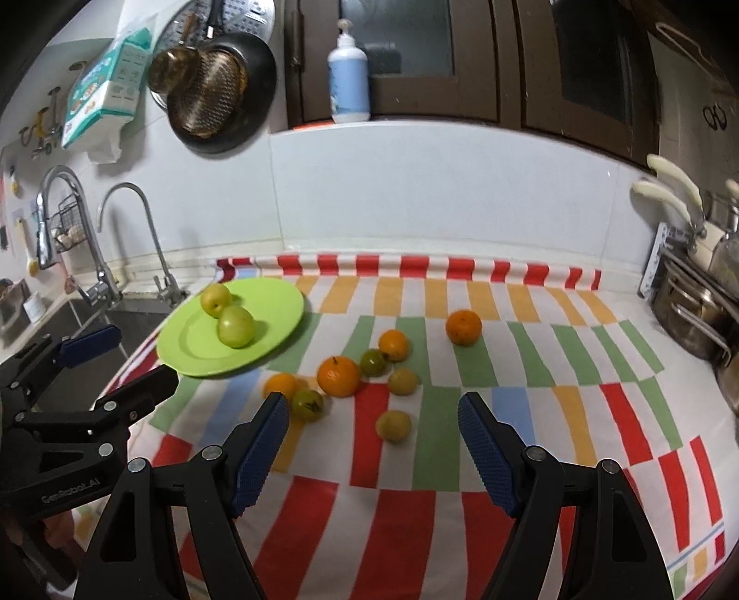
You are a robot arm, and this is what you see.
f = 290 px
Suppose a hand passes sideways just in front of the lens, blocking the green fruit at x=308, y=405 later than the lone orange at x=463, y=327. From which side, right or left, did it enter?
right
Suppose someone exchanges the positions of the small yellow-green fruit at x=393, y=425 and the small orange at x=280, y=385; where would the small orange at x=280, y=385 sit relative to the small yellow-green fruit at x=393, y=425 in the photo, right or left?
right
